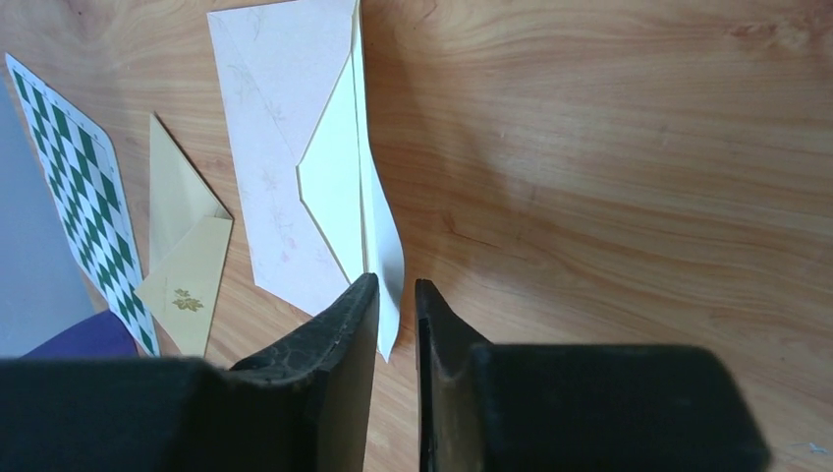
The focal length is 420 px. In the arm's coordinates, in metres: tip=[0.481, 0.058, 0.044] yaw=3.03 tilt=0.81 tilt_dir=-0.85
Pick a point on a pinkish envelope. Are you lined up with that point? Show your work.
Pinkish envelope: at (322, 235)
Going straight down, the gripper lands at: (440, 259)
Error right in the image ≈ -0.074 m
Error up in the image ≈ -0.007 m (as if seen from straight overhead; perspective puts the point's pixel above the landing spot)
Image right, in the arm's axes = (cos(yaw), sin(yaw)) = (cos(3.03), sin(3.03)) = (-0.994, 0.111)
Image up, in the arm's axes = (-sin(yaw), cos(yaw)) = (-0.111, -0.994)
Move = error right × image right + error up × image up = -0.074 × (-0.994, 0.111) + (-0.007) × (-0.111, -0.994) = (0.074, -0.001) m
Goal = tip + move = (0.481, 0.058) + (0.074, -0.001) = (0.555, 0.057) m
Distance to move = √(0.074² + (-0.001)²) = 0.074 m
Lined up (within 0.02 m)? 0.074 ≥ 0.02, so no
